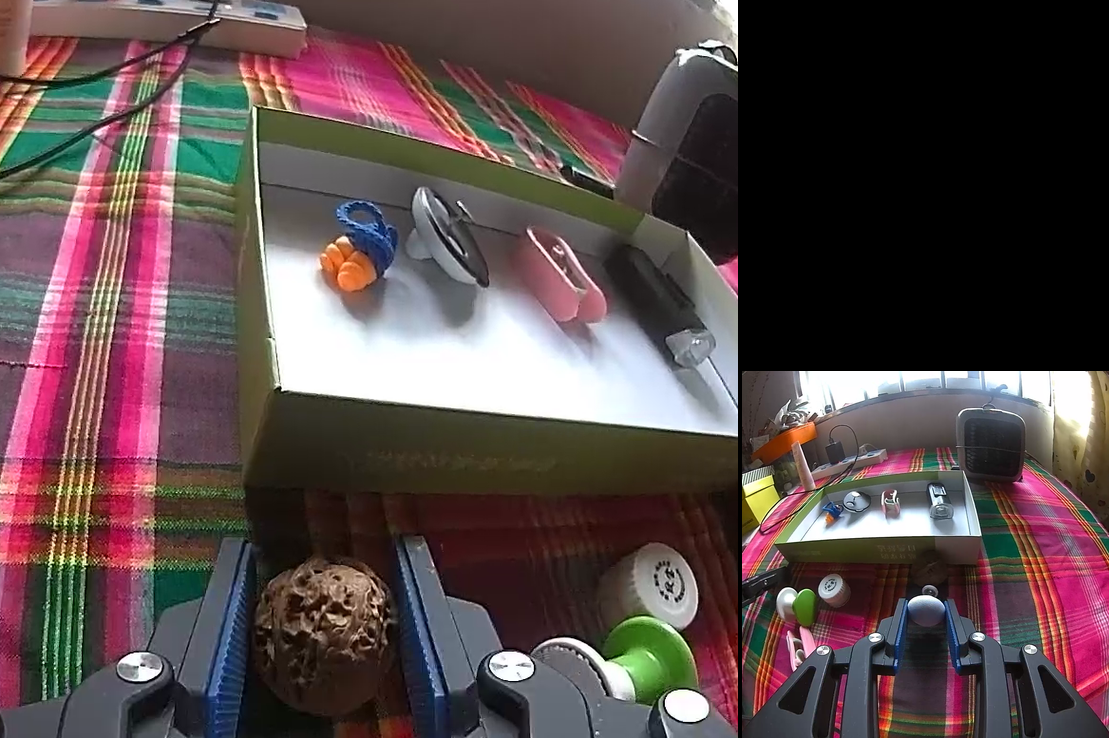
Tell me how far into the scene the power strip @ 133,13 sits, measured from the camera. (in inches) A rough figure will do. 13
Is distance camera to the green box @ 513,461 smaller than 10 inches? Yes.
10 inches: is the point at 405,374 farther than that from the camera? No.
